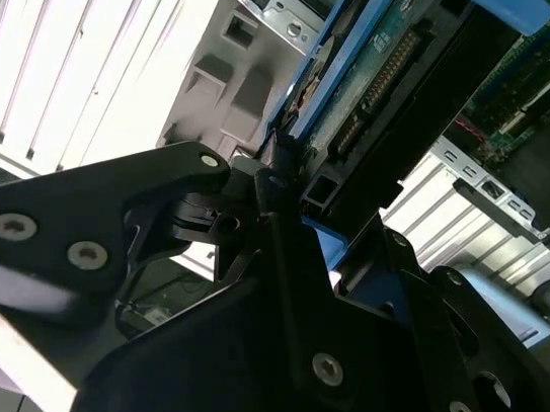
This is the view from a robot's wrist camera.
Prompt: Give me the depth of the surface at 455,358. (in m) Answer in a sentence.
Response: The estimated depth of the surface at 455,358 from the camera is 0.08 meters.

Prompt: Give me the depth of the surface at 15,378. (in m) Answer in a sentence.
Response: The estimated depth of the surface at 15,378 from the camera is 0.07 meters.

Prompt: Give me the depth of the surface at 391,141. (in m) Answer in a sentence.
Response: The estimated depth of the surface at 391,141 from the camera is 0.12 meters.

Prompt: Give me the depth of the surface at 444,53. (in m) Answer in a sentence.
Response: The estimated depth of the surface at 444,53 from the camera is 0.10 meters.

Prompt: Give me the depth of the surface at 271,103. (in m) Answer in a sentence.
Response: The estimated depth of the surface at 271,103 from the camera is 0.47 meters.

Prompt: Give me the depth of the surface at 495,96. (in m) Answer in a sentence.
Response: The estimated depth of the surface at 495,96 from the camera is 0.40 meters.

